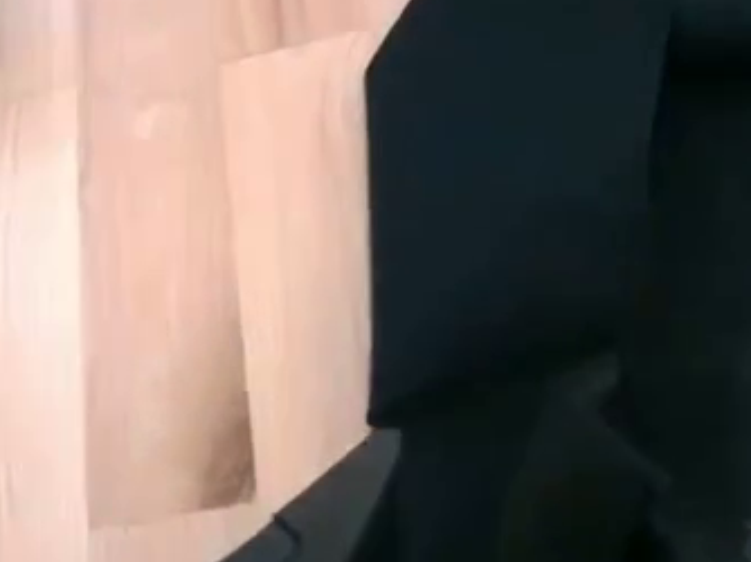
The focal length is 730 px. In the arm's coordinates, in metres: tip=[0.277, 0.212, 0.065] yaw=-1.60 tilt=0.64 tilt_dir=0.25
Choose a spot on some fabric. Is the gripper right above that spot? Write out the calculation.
Fabric: pixel (745, 136)
Where the gripper would land: (523, 479)
Offset right in the image ≈ 0.059 m
Offset up in the image ≈ 0.086 m
Image right, in the arm's axes = (cos(yaw), sin(yaw)) = (cos(-1.60), sin(-1.60)) = (-0.029, -1.000)
Image up, in the arm's axes = (-sin(yaw), cos(yaw)) = (1.000, -0.029)
Move = offset right * image right + offset up * image up = 0.059 * (-0.029, -1.000) + 0.086 * (1.000, -0.029) = (0.084, -0.061) m
Target = tip + move = (0.277, 0.212) + (0.084, -0.061) = (0.361, 0.151) m
Length of the move = sqrt(0.084^2 + (-0.061)^2) = 0.104 m
Lined up (within 0.02 m)? 0.104 >= 0.02, so no
